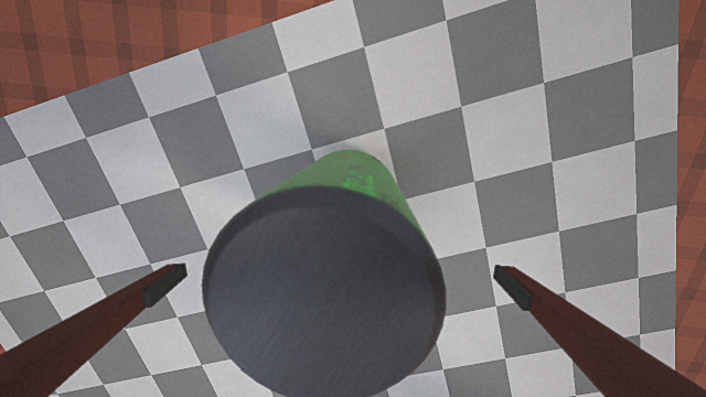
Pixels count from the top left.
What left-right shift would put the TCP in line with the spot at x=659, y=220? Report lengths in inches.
From here, 8.3 inches right.
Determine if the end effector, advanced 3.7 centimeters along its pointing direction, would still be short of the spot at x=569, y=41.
yes
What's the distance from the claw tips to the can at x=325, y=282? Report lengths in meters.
0.031 meters from the fingertips.
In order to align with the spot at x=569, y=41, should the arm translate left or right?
right
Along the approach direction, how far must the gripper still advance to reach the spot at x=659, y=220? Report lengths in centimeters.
8.7 centimeters or so.
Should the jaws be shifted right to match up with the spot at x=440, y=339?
yes
